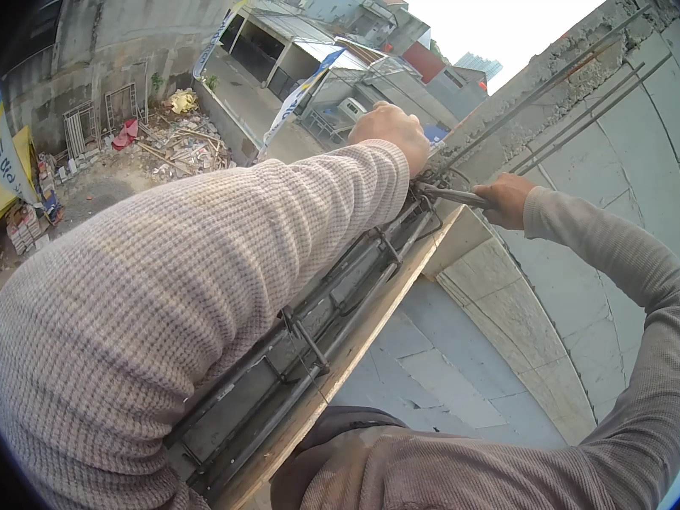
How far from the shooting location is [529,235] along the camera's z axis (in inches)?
12.62

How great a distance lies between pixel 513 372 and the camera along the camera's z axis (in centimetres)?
65.6

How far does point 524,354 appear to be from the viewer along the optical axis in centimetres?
59.7

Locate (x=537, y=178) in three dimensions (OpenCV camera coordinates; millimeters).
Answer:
(455, -179, 462)

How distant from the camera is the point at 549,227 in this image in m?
0.277

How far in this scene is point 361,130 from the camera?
238 mm

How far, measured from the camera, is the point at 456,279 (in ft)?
1.982

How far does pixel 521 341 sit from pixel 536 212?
0.491 m

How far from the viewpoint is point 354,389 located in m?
1.250

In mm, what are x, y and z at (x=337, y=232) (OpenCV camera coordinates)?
(-1, -12, 149)

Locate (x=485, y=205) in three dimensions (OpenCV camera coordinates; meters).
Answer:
(0.233, -0.080, 0.369)

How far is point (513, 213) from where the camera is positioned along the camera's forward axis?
1.045 ft

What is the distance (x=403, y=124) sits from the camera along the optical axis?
0.724ft

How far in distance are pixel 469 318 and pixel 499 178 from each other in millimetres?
446
